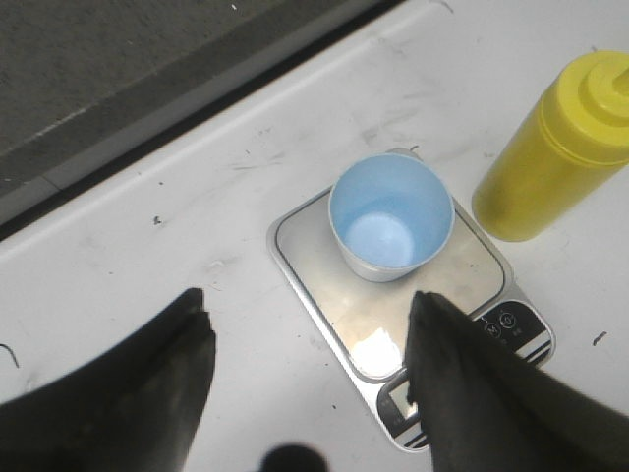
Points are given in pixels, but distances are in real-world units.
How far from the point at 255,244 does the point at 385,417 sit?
0.170 m

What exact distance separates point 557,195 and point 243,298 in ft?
0.802

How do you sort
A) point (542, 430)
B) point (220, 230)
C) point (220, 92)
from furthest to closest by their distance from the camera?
point (220, 92)
point (220, 230)
point (542, 430)

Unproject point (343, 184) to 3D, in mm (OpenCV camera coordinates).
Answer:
(18, -19, 300)

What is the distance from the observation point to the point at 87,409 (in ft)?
0.219

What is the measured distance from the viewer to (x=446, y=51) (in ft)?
1.560

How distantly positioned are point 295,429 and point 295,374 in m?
0.038

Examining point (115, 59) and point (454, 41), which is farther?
point (454, 41)

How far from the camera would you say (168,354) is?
3.45 inches

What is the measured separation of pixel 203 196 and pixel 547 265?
0.971ft

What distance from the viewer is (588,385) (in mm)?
361

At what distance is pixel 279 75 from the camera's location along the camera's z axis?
0.472 meters

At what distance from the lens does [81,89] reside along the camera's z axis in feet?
1.175

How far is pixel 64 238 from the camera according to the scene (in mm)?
419

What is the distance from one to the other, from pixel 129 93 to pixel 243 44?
98 millimetres

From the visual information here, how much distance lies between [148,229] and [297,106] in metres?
0.176

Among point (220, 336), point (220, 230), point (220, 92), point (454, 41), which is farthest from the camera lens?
point (454, 41)

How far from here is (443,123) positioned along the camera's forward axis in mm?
447

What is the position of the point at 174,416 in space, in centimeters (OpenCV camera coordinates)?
(-2.7, 3.8, 9.2)

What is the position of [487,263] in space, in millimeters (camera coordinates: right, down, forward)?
(129, 36, 360)

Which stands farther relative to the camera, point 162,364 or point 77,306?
point 77,306

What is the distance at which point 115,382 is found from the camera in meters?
0.074
